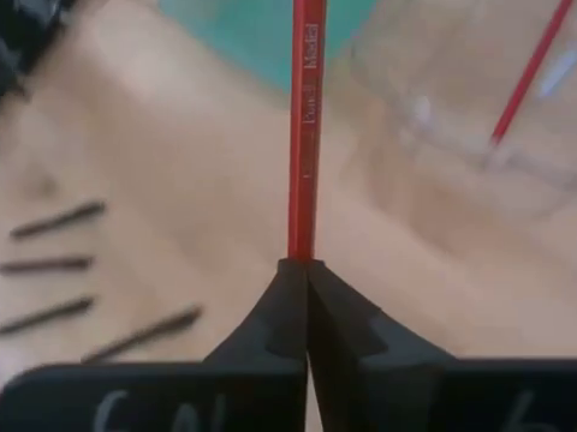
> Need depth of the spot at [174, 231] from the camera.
38 cm
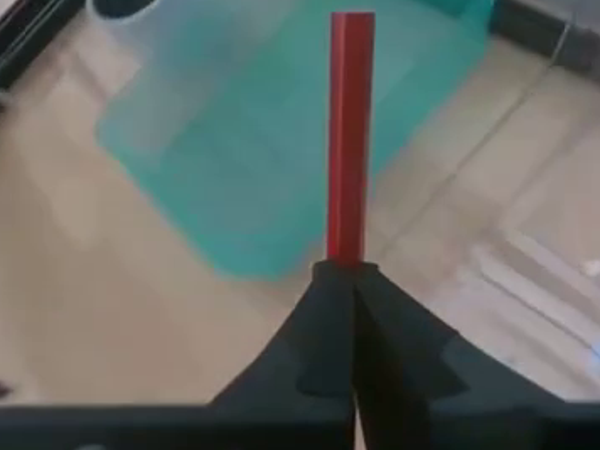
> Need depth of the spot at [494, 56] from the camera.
36 cm
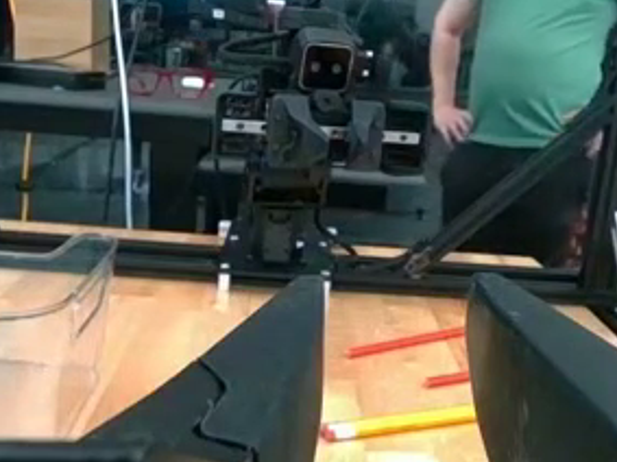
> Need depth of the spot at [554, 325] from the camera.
8 cm
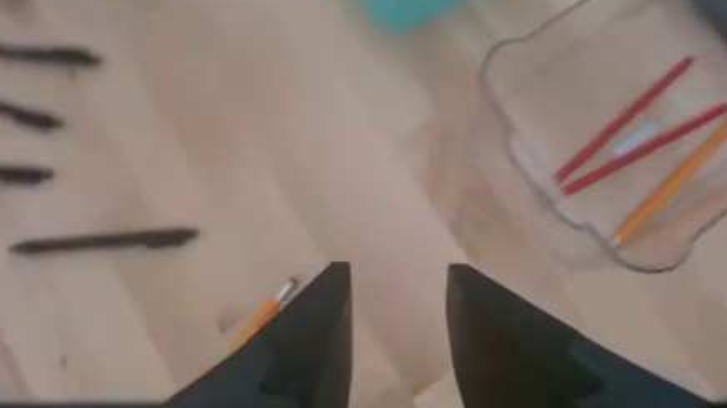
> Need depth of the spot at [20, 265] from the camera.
41 cm
